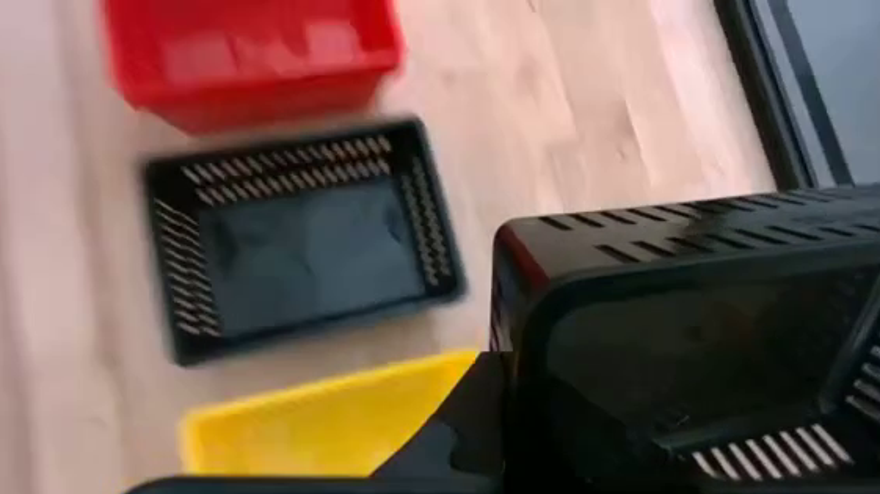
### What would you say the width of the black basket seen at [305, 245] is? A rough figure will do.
around 150 millimeters

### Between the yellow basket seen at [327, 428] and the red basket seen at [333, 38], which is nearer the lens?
the yellow basket

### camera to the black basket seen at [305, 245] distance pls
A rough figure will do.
around 316 millimeters

